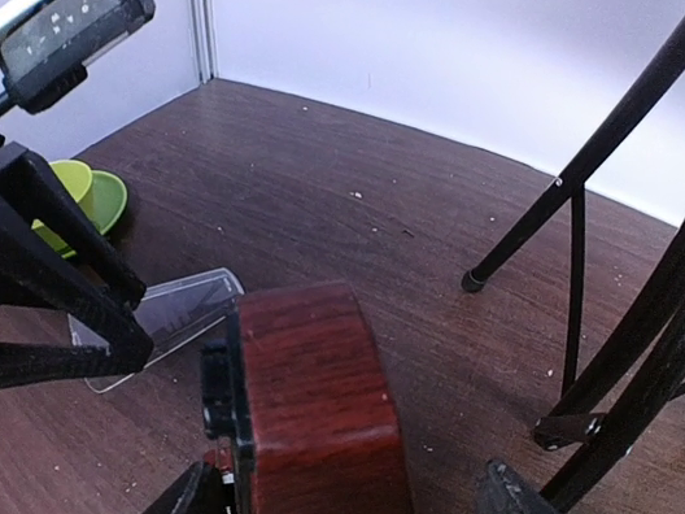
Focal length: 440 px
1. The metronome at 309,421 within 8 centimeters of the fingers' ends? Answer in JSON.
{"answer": true}
